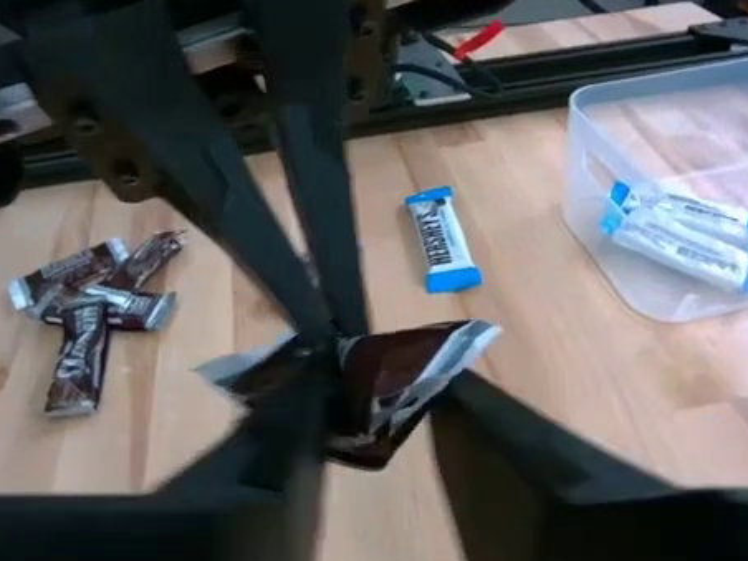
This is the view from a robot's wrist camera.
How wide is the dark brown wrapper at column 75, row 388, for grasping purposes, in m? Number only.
0.025
